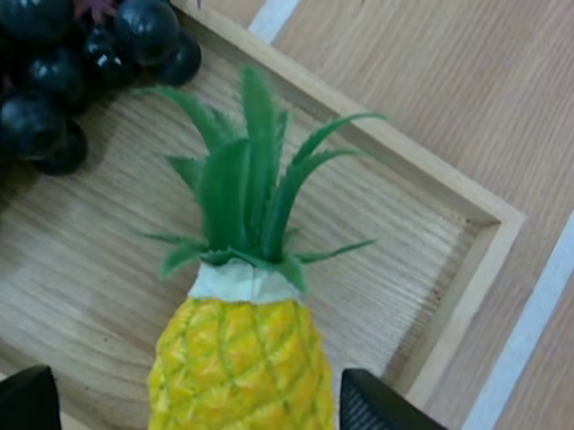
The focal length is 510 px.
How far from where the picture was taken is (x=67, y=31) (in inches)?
5.95

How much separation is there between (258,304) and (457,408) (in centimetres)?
11.6

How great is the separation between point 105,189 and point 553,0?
219 millimetres

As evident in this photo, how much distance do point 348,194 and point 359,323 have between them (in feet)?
0.171

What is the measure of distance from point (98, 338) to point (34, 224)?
0.050 metres

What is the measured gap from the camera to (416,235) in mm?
210

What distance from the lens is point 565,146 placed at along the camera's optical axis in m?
0.235

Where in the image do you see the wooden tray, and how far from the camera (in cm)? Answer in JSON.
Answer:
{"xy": [98, 288], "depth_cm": 18.8}

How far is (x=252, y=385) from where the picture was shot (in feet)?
0.442

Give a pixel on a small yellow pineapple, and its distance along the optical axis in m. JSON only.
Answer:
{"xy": [243, 396], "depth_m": 0.134}

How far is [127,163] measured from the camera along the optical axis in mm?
197

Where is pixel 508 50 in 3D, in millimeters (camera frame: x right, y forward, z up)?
(100, 239, 74)

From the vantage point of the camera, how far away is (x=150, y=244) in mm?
193

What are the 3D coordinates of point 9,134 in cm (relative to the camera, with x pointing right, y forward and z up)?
(-8.4, 15.0, 2.4)

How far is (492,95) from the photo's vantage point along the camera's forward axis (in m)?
0.234

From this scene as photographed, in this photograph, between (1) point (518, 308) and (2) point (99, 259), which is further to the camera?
(1) point (518, 308)

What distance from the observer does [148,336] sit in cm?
18.8

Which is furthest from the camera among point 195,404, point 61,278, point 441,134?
point 441,134

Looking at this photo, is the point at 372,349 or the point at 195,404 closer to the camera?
the point at 195,404
